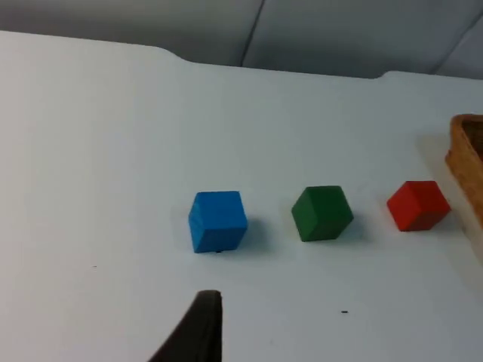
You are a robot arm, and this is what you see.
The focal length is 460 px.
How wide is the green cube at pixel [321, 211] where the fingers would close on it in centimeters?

Roughly 7.3 cm

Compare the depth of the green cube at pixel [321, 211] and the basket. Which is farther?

The basket

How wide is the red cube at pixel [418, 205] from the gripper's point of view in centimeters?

Roughly 6.9 cm

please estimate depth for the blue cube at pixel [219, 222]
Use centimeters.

Roughly 48.5 cm

